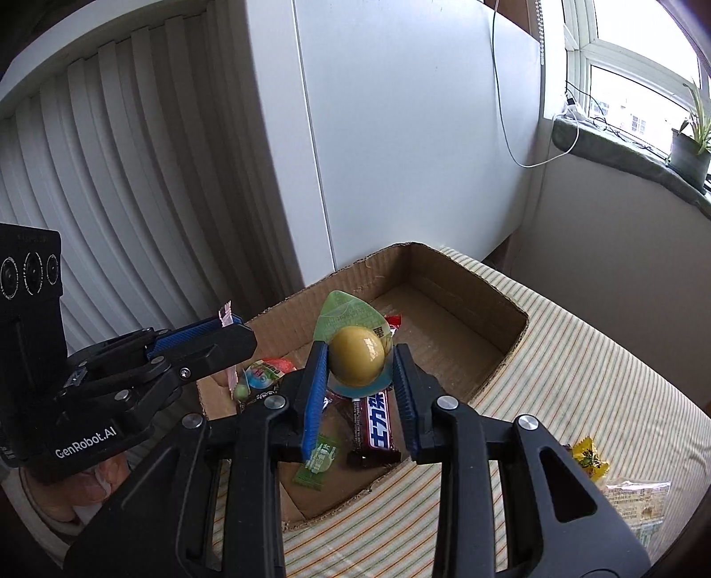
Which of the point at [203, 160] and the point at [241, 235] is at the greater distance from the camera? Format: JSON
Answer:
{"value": "point at [241, 235]"}
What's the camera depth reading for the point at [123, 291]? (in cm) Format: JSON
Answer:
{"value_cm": 24.6}
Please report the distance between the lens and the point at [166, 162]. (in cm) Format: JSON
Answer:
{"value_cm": 22.0}
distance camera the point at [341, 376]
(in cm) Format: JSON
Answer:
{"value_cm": 10.7}
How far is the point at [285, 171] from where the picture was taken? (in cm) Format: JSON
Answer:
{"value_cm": 18.6}
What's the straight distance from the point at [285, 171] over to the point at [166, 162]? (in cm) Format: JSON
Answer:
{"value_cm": 16.2}
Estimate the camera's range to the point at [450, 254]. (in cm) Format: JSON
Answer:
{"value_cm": 37.5}
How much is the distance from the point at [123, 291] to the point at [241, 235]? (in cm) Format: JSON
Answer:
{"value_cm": 17.6}
